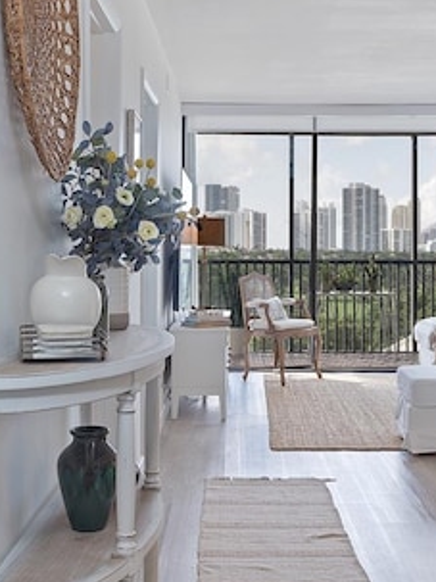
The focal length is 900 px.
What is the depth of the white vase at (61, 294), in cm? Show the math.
Edge pixels: (64, 255), (64, 334)
Physical size ≈ 17.5 cm
Size in pixels = 334 − 255 = 79 px
Distance = focal length × physical size / size in pixels = 900 × 17.5 / 79 = 199.4 cm
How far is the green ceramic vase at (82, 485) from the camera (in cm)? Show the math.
Edge pixels: (86, 424), (86, 533)
Physical size ≈ 25.8 cm
Size in pixels = 533 − 424 = 109 px
Distance = focal length × physical size / size in pixels = 900 × 25.8 / 109 = 213.0 cm
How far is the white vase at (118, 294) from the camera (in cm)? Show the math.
Edge pixels: (117, 266), (117, 330)
Physical size ≈ 21.5 cm
Size in pixels = 330 − 266 = 64 px
Distance = focal length × physical size / size in pixels = 900 × 21.5 / 64 = 302.3 cm
